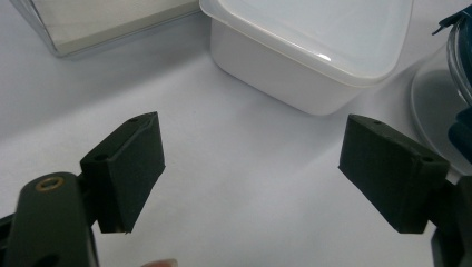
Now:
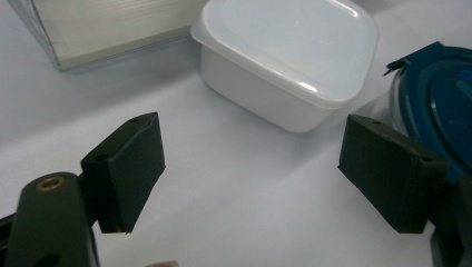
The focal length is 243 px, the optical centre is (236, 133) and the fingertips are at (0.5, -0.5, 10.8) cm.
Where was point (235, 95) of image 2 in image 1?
[250, 76]
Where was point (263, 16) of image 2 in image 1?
out of view
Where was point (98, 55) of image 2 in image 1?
[98, 37]
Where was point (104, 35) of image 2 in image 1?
[103, 14]
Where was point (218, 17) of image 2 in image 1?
out of view
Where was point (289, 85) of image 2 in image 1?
[313, 61]
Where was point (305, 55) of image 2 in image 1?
[329, 25]
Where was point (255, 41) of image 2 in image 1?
[273, 12]
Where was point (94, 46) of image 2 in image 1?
[93, 27]
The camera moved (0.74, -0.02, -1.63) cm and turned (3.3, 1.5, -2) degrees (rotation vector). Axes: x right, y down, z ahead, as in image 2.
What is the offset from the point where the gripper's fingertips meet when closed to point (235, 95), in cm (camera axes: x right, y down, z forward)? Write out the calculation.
In image 1: (250, 76)
Lens distortion: small
Without the rotation = (250, 76) rotated by (-3.3, -1.5, 2) degrees = (245, 91)
Parallax in x = 245 - 235 = 10 px
Pixels from centre = 245 - 236 = 9 px
Depth = (focal length * move right - pixels from centre * move ahead) / parallax = (243 * 0.74 - 9 * (-1.63)) / 10 = (179.82 - (-14.67)) / 10 = 194.49 / 10 = 19.4 cm
Right of the camera = (x - centre x) * depth / focal length = (235 - 236) * 19.4 / 243 = -0.1 cm
Down from the camera = (y - centre y) * depth / focal length = (95 - 133) * 19.4 / 243 = -3.0 cm
Offset = (right, down, depth) - fingertips = (-0.1, -3.0, 19.4) - (0.5, -0.5, 10.8) = (-0.6, -2.5, 8.6) cm
Is that point where the fingertips would close? no
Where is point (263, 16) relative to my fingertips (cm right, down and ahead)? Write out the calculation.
In image 1: out of view, so can't triangulate
Estimated depth ~ 17.5 cm
Right of the camera ~ 2.0 cm
Down from the camera ~ -8.6 cm
Offset = (right, down, depth) - fingertips = (2.0, -8.6, 17.5) - (0.5, -0.5, 10.8) = (1.5, -8.1, 6.7) cm
Is that point where the fingertips would close? no
